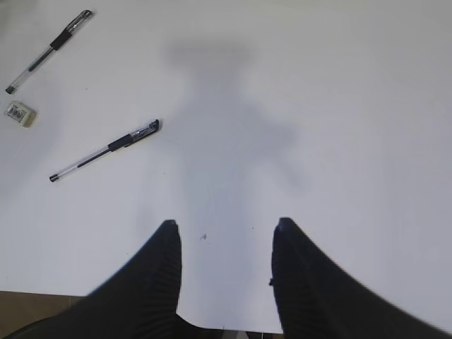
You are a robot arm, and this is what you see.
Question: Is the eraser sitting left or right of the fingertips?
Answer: left

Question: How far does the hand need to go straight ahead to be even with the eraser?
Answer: 331mm

